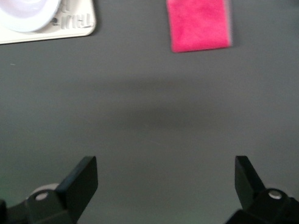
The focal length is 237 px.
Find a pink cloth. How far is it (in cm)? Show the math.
Position in the image: (199, 18)
Opposite edges: (168, 21), (231, 15)
Size in the image = sqrt((231 - 168)^2 + (21 - 15)^2) = 63 px
Real size: about 12.4 cm
Distance = focal length * real size / size in the image = 237 * 12.4 / 63 = 46.6 cm
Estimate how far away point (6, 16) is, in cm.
56.9
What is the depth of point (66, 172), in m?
0.655
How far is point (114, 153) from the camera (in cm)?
60.6
